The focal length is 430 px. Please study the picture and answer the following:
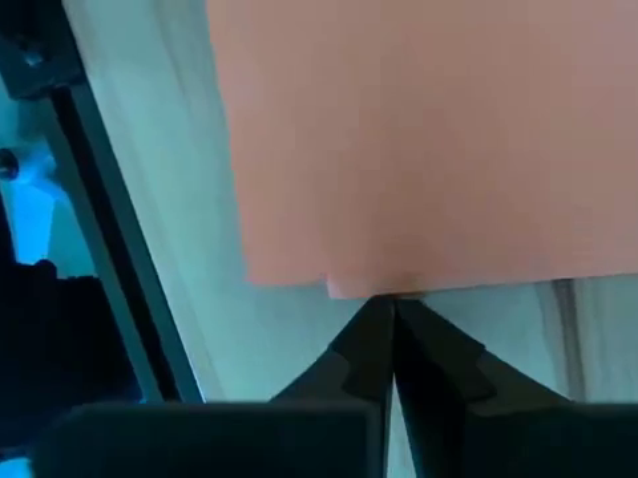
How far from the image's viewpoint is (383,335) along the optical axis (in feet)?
0.249

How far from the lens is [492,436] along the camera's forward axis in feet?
0.161

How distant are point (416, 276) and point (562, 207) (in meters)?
0.036

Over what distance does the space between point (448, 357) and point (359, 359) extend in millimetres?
14

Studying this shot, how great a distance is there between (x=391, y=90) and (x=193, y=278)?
0.069 m

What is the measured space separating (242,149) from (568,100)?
0.074 metres

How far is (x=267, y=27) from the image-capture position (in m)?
0.098

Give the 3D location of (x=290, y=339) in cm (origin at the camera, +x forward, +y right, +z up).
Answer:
(11.3, -0.7, -2.6)

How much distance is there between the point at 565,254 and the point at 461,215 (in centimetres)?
2.5

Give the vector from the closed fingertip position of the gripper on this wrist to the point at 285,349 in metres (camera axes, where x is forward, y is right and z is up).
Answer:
(0.006, -0.029, -0.010)

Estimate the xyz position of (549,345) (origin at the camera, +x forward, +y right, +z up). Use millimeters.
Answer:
(98, 55, -26)

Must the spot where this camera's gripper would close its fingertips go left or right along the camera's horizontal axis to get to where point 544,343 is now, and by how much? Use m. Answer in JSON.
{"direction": "right", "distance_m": 0.033}

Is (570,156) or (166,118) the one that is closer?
(570,156)

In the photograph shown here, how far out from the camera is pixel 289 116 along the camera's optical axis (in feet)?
0.330

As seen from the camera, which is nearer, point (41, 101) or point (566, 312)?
point (566, 312)

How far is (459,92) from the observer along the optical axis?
0.091m

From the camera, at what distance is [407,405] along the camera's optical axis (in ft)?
0.292

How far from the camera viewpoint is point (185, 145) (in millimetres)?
111

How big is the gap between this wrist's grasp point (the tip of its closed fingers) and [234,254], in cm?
4.5

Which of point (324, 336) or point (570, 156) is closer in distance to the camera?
point (570, 156)

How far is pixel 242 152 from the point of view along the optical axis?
106 mm

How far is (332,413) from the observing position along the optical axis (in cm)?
3.3

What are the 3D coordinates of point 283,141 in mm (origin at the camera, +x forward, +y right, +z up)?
(102, -8, 23)
